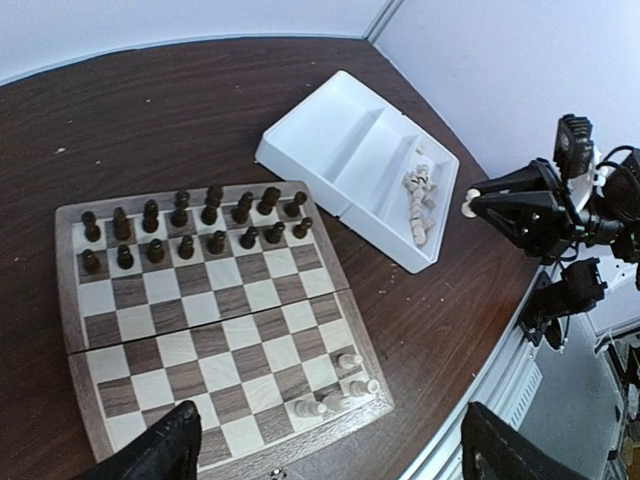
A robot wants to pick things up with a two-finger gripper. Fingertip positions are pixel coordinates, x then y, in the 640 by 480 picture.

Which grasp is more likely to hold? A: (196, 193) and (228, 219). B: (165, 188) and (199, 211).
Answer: A

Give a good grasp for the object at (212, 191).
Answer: [[195, 208], [225, 205]]

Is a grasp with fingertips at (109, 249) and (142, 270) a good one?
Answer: Yes

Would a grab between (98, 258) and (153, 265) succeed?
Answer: No

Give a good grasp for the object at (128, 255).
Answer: [[109, 259], [142, 259]]

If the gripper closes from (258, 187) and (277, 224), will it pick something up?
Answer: Yes

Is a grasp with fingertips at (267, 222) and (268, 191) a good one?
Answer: Yes

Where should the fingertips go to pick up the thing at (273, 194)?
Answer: [[254, 187], [280, 224]]

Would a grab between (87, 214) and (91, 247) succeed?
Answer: Yes

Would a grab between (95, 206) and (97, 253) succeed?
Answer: Yes

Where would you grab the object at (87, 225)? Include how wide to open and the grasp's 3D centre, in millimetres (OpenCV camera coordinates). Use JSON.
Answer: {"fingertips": [[80, 225], [103, 234]], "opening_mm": 26, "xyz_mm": [-218, -18, 257]}

